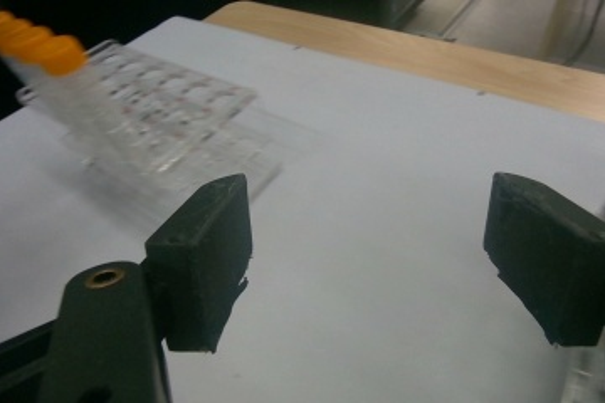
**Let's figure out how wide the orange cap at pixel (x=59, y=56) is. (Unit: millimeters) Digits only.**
23

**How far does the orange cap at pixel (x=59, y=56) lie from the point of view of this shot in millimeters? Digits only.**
195

